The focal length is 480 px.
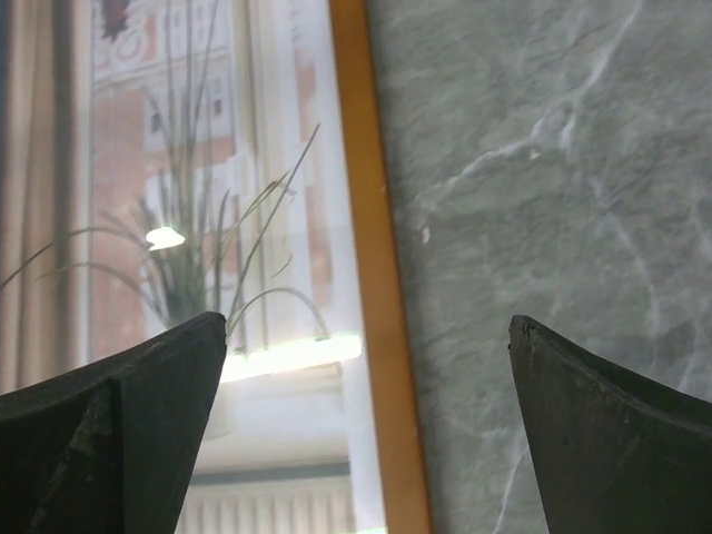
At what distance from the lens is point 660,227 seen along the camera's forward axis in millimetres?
230

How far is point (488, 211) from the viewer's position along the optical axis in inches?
9.95

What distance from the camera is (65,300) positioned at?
30.5 centimetres

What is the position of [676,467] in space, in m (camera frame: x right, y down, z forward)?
(0.043, 0.027, 0.062)

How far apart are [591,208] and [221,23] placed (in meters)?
0.25

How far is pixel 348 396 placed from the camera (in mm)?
252

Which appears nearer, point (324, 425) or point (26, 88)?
point (324, 425)

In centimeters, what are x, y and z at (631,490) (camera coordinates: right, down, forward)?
(4.4, 3.5, 7.4)

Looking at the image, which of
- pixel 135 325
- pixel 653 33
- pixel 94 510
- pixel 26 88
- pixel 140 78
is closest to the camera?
pixel 94 510

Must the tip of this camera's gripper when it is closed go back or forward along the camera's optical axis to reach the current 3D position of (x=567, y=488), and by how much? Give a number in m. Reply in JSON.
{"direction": "back", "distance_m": 0.050}

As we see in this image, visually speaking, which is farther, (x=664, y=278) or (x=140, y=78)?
(x=140, y=78)

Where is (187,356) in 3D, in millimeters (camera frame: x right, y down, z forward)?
(-42, 23, 124)

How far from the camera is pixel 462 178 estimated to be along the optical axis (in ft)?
0.85

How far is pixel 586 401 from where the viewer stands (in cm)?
9.0

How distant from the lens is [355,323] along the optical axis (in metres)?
0.26

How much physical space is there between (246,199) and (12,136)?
18.4 centimetres

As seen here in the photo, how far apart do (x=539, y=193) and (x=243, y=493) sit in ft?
0.73

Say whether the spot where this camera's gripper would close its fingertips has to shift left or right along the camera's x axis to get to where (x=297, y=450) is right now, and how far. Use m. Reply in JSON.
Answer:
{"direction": "left", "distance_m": 0.034}

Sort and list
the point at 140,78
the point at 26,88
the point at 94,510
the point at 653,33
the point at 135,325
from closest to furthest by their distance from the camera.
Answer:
the point at 94,510 → the point at 653,33 → the point at 135,325 → the point at 140,78 → the point at 26,88

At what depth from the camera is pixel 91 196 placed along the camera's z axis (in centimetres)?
31.1

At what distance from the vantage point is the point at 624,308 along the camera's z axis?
22.8cm

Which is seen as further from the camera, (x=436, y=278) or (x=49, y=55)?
(x=49, y=55)

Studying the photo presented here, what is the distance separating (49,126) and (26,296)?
0.374ft

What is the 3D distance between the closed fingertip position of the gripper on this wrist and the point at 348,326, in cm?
10.8

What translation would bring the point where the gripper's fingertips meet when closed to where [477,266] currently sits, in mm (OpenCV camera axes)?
(61, -18, 100)

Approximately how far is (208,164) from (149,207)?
4.5 cm

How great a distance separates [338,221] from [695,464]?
0.22m
